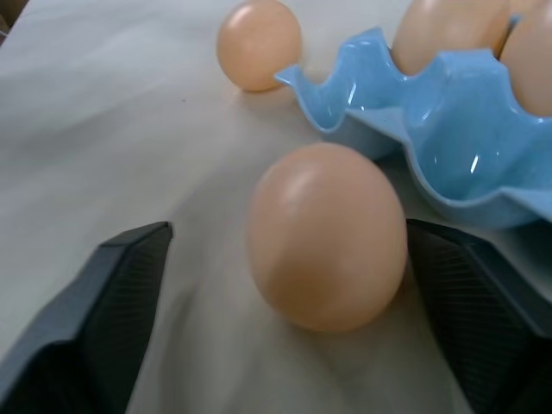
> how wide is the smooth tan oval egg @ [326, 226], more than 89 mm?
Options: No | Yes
No
